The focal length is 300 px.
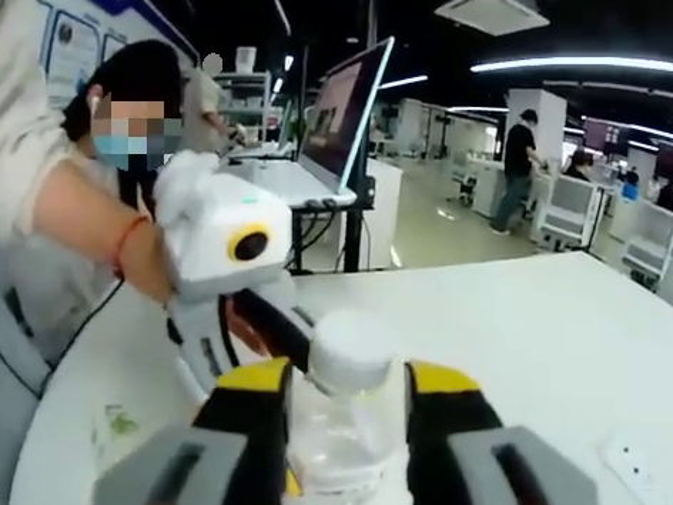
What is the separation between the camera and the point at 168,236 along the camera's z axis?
161 millimetres

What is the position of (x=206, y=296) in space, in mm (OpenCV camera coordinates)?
(-79, 27, 169)

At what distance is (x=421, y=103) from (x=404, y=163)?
48.33 inches

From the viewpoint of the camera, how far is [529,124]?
2572mm

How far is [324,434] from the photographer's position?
0.113m

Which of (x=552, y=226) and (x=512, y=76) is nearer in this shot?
(x=552, y=226)

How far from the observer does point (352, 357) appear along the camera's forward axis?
0.101 m

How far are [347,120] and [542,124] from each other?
5711mm

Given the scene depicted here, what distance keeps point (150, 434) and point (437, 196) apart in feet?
16.076

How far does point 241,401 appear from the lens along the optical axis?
0.273 ft

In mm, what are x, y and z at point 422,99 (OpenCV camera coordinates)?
(1626, -2878, 4951)

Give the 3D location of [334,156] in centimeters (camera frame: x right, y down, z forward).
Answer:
(-0.4, -15.1, 45.4)

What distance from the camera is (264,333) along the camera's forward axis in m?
0.194

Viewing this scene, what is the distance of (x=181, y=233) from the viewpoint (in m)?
0.155

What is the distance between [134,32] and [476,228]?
14.213ft

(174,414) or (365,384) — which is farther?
(174,414)

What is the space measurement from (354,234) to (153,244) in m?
0.468

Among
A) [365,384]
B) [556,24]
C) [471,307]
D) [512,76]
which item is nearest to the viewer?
[365,384]

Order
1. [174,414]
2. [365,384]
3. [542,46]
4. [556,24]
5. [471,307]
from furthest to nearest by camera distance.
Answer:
[542,46], [556,24], [471,307], [174,414], [365,384]

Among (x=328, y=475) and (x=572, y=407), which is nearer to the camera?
(x=328, y=475)

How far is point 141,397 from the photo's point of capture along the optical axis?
0.236 m

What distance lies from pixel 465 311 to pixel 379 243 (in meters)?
1.602

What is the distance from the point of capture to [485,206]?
12.039 feet
